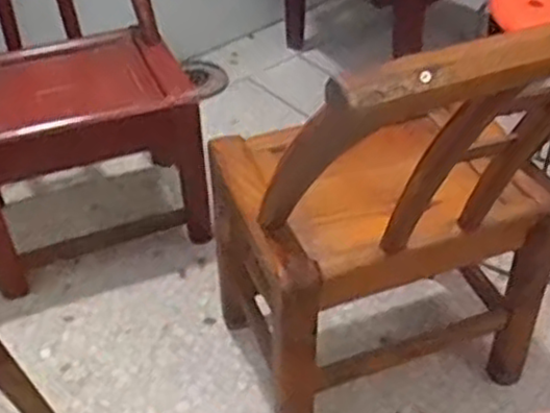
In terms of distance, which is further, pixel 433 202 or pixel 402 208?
pixel 433 202

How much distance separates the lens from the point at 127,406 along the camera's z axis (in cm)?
114.3

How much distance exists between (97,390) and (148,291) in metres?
0.20

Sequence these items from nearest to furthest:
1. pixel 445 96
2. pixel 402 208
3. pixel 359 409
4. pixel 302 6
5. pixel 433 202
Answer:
pixel 445 96, pixel 402 208, pixel 433 202, pixel 359 409, pixel 302 6

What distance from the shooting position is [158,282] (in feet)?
4.34

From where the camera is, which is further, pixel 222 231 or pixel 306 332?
pixel 222 231

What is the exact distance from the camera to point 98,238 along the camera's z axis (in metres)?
1.38

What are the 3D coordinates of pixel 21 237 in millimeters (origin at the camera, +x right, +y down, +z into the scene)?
(-434, 54, 1362)

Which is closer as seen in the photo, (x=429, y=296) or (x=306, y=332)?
(x=306, y=332)

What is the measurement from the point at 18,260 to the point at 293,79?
86.3 cm

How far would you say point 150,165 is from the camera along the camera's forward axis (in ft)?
5.09

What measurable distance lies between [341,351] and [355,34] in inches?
33.96

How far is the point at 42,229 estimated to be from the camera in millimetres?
1379

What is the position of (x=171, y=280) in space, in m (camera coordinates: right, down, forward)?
(-0.176, 0.127, 1.331)

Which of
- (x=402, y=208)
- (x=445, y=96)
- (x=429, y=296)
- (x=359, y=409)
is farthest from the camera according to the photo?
(x=429, y=296)

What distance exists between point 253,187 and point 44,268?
535 mm

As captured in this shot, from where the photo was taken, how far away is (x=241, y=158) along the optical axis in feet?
3.27

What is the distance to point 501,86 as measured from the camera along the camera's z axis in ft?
1.65

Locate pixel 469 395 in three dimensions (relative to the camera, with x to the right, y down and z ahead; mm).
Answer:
(294, 286, 1131)

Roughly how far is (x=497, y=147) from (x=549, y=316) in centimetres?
59.9

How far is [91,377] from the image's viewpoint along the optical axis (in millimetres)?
1190

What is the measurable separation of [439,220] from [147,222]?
611mm

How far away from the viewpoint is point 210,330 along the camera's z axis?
4.151 ft
